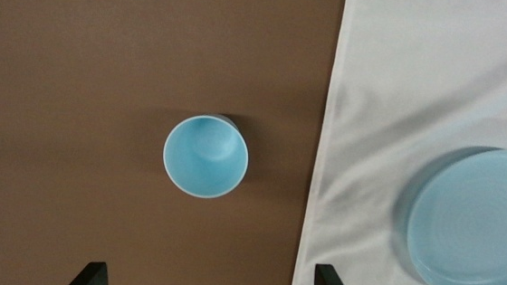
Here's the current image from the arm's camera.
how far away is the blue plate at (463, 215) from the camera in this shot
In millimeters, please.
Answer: Looks like 401 millimeters.
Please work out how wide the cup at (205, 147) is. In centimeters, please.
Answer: Something like 8.7 centimeters.
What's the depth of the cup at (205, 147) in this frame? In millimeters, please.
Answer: The camera is 396 millimeters from the cup at (205, 147).
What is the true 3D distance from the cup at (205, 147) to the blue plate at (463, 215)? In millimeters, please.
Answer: Straight line: 308 millimeters.
